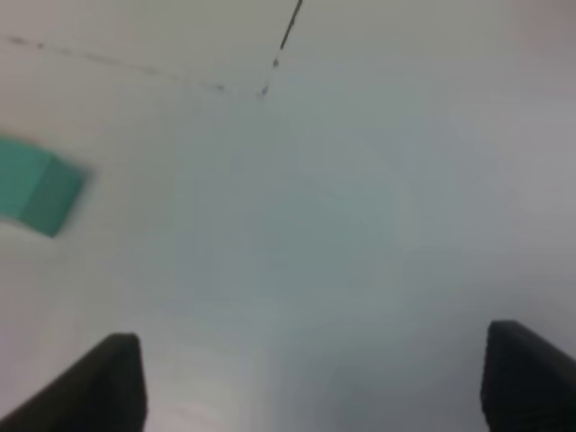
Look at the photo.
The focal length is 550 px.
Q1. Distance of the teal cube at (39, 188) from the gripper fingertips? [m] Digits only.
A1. 0.218

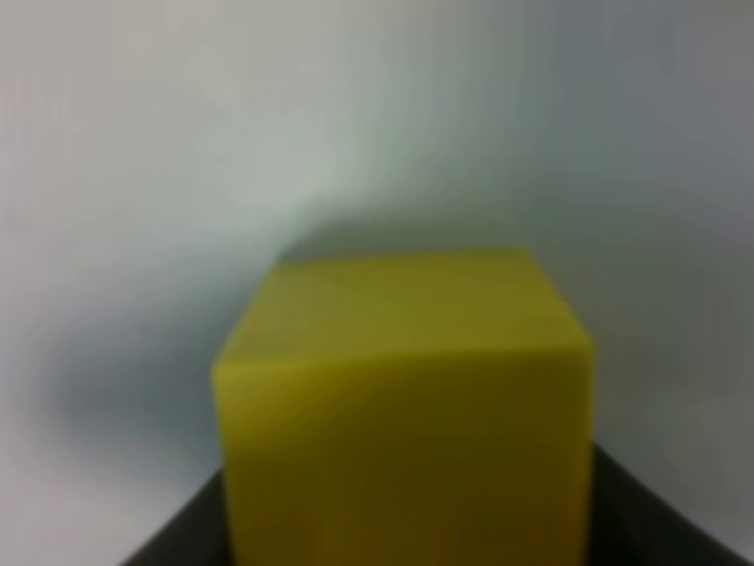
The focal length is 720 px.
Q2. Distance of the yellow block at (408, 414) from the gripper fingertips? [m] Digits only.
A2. 0.042

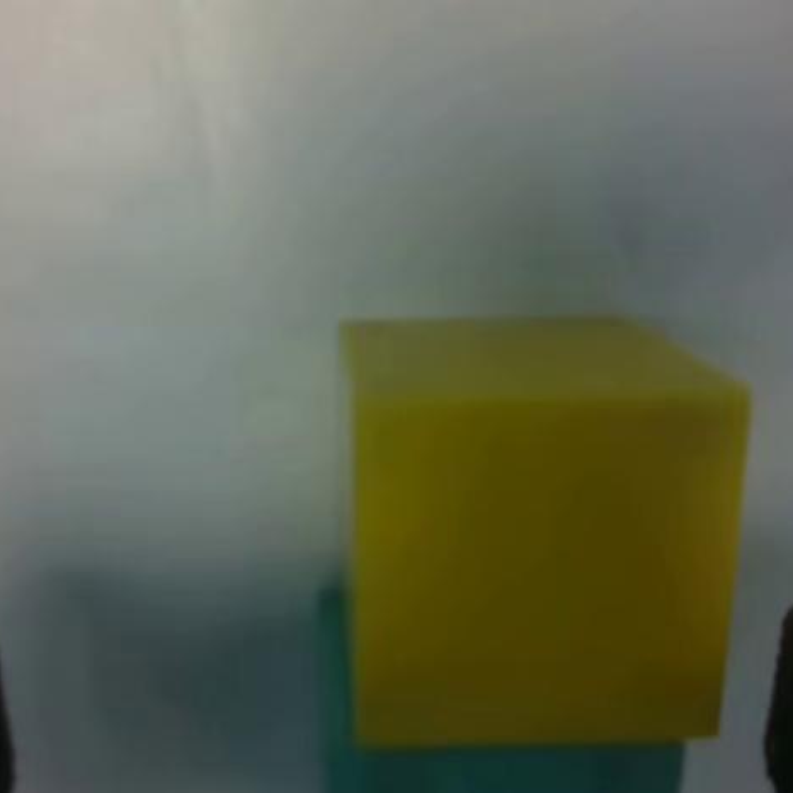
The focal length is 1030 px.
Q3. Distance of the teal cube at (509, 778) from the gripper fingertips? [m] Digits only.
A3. 0.020

